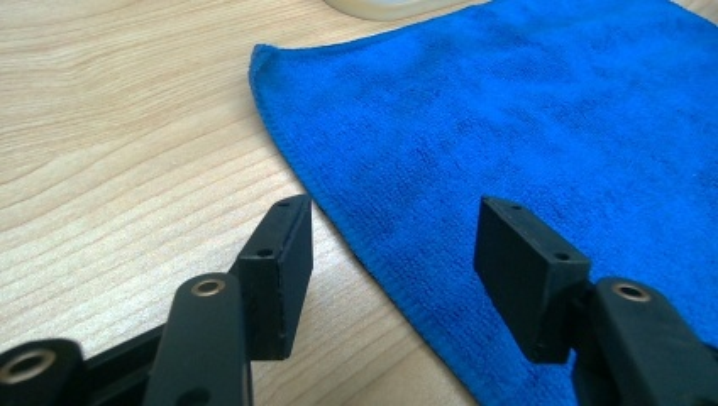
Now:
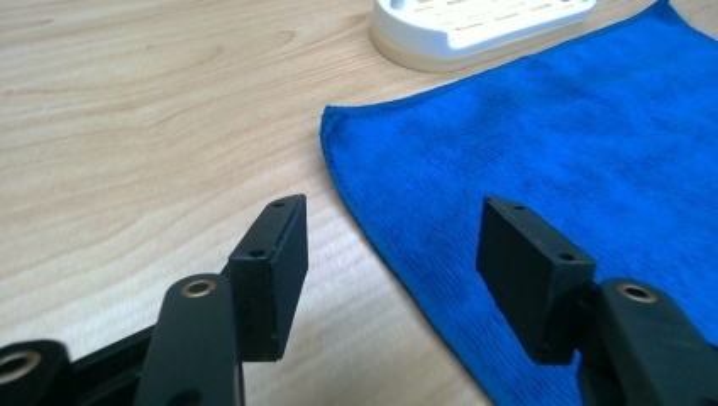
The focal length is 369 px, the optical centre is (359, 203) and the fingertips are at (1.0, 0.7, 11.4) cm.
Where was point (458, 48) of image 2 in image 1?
out of view
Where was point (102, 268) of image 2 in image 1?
[7, 209]
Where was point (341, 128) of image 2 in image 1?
[274, 69]
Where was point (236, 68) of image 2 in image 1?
[167, 12]
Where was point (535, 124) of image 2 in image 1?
[476, 69]
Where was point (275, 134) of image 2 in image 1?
[206, 78]
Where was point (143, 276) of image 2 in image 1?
[51, 217]
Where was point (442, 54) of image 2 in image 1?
[388, 1]
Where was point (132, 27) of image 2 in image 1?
out of view
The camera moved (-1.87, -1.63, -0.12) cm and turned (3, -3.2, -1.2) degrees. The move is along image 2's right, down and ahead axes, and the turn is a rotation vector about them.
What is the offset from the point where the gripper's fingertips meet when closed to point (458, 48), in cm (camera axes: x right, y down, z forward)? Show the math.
In image 1: out of view, so can't triangulate
Estimated depth ≈ 19.8 cm
Right of the camera = (x - centre x) * depth / focal length = (458 - 359) * 19.8 / 369 = 5.3 cm
Down from the camera = (y - centre y) * depth / focal length = (48 - 203) * 19.8 / 369 = -8.3 cm
Offset = (right, down, depth) - fingertips = (5.3, -8.3, 19.8) - (1.0, 0.7, 11.4) = (4.3, -9.0, 8.4) cm
If I closed now, would that point be between the fingertips? no
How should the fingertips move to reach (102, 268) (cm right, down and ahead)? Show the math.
In image 1: (7, 209)
Lens distortion: small
With the camera's turn undone = (7, 209) rotated by (-3, 3.2, 1.2) degrees = (44, 221)
Disparity in x = 44 - 102 = -58 px
Pixels from centre = 44 - 359 = -315 px
Depth = (focal length * move right - pixels from centre * move ahead) / disparity = (369 * (-1.87) - (-315) * (-0.12)) / (-58) = (-690.03 - 37.8) / (-58) = -727.83 / (-58) = 12.5 cm
Right of the camera = (x - centre x) * depth / focal length = (102 - 359) * 12.5 / 369 = -8.7 cm
Down from the camera = (y - centre y) * depth / focal length = (268 - 203) * 12.5 / 369 = 2.2 cm
Offset = (right, down, depth) - fingertips = (-8.7, 2.2, 12.5) - (1.0, 0.7, 11.4) = (-9.7, 1.5, 1.1) cm
If I closed now, would that point be between the fingertips? no
